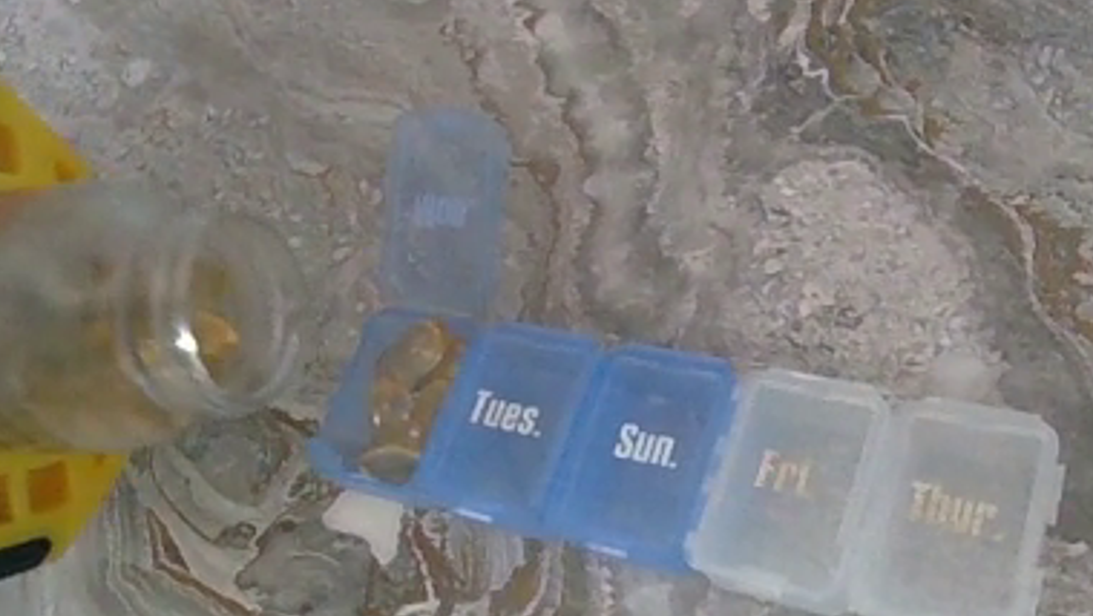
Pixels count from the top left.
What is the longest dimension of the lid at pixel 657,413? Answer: 1.6 in.
